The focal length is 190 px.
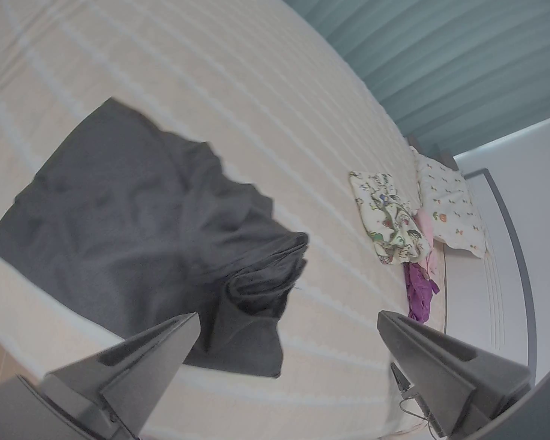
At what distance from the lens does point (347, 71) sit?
2.624 feet

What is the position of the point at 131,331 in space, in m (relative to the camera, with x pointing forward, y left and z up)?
(0.127, 0.121, -0.092)

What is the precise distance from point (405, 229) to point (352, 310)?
226mm

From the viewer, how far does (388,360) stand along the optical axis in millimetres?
353

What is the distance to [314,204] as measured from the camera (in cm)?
32.9

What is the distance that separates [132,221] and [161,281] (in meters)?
0.057

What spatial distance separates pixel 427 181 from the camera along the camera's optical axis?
891 mm

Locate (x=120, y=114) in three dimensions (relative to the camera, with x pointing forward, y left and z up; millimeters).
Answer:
(167, 171, 116)

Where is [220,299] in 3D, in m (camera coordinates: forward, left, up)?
(0.174, 0.052, -0.075)

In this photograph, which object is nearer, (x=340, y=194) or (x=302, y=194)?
(x=302, y=194)

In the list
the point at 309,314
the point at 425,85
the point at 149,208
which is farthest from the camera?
the point at 425,85

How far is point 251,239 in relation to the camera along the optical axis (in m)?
0.209

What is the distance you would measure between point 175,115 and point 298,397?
41.1cm

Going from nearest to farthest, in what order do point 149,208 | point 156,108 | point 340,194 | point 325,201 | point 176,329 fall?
point 176,329 < point 149,208 < point 156,108 < point 325,201 < point 340,194

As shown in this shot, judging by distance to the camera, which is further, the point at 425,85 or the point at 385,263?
the point at 425,85

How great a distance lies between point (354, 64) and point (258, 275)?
1.558 meters

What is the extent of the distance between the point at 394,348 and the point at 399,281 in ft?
1.667

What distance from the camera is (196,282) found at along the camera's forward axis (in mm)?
168

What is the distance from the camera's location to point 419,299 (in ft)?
1.479

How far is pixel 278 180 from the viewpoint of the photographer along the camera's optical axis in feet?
0.970

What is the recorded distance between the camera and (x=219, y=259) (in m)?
0.170

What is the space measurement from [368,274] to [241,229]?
0.305 metres

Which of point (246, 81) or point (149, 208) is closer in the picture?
point (149, 208)
